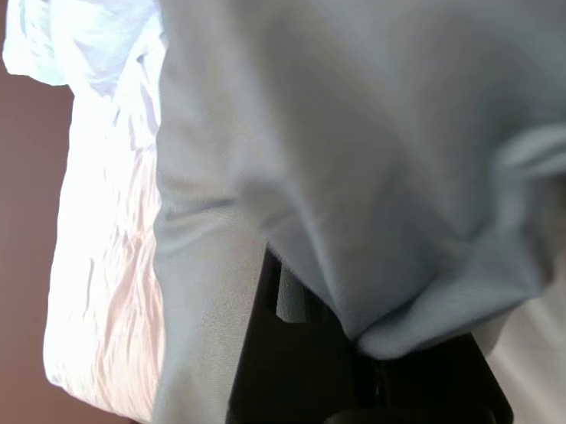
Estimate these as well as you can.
- measured depth of pixel (135, 295): 789mm.
- real distance pixel (523, 396) to pixel (53, 108): 2477mm.
- lens-to-pixel (53, 108) distance: 2335mm.
- dist pixel (70, 216) to pixel (103, 69): 488mm.
